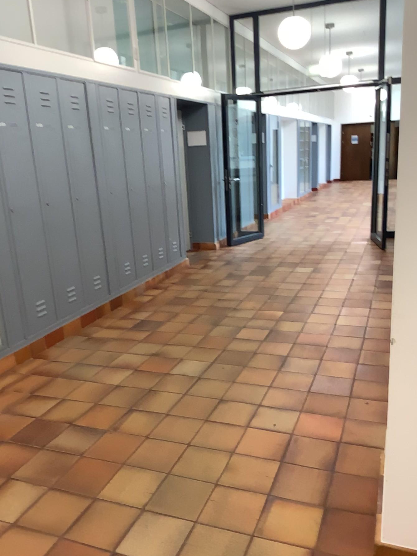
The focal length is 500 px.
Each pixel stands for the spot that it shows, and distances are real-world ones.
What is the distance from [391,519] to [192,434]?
1202 millimetres

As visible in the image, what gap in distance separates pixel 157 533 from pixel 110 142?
379cm

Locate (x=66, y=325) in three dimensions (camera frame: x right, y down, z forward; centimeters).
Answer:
(-127, 42, 443)

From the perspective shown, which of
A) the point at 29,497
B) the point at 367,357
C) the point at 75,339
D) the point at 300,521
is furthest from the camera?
the point at 75,339

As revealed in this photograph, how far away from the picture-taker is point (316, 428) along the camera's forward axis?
2710 millimetres

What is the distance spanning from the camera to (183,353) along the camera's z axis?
3804mm

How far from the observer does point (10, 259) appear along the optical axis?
12.3ft

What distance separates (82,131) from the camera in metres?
4.47

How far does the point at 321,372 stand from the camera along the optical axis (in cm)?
338

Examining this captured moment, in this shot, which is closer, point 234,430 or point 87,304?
point 234,430

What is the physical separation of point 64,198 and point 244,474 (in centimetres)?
288

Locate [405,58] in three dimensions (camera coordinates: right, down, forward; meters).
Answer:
(0.58, -0.64, 1.46)

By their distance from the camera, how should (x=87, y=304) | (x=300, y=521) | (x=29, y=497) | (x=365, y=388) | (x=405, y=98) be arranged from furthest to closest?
1. (x=87, y=304)
2. (x=365, y=388)
3. (x=29, y=497)
4. (x=300, y=521)
5. (x=405, y=98)

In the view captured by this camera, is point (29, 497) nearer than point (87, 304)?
Yes

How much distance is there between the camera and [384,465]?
1681 millimetres

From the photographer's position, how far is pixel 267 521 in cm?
205

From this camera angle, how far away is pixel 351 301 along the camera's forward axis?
4705 mm

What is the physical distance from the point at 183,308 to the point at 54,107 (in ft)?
6.99

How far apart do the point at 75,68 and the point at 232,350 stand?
2.80 m

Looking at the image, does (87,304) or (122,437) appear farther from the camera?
(87,304)

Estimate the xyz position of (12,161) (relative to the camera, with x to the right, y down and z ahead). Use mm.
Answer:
(-1453, -864, 3673)

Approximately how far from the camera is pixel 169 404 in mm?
3043

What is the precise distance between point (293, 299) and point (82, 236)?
2.11 meters
